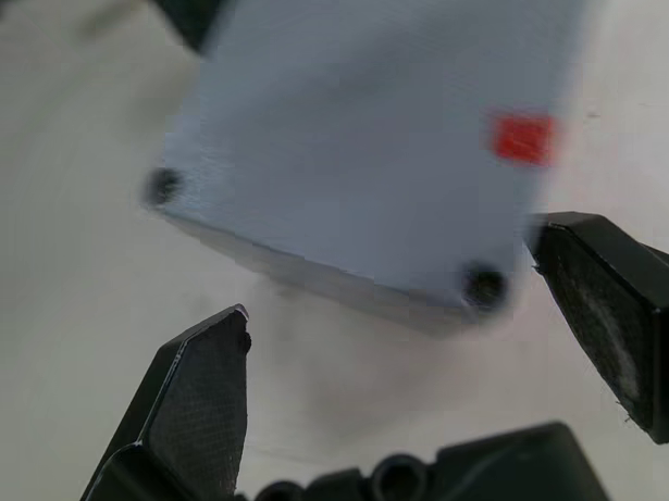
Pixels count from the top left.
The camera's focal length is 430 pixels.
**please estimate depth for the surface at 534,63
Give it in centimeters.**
Estimated at 7.7 centimeters.

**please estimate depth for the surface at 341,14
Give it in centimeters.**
Estimated at 8.4 centimeters.

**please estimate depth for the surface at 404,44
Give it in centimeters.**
Estimated at 8.0 centimeters.

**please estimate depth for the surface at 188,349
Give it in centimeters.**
Estimated at 8.0 centimeters.

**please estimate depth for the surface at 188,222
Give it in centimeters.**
Estimated at 8.8 centimeters.

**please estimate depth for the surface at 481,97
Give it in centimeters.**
Estimated at 8.0 centimeters.

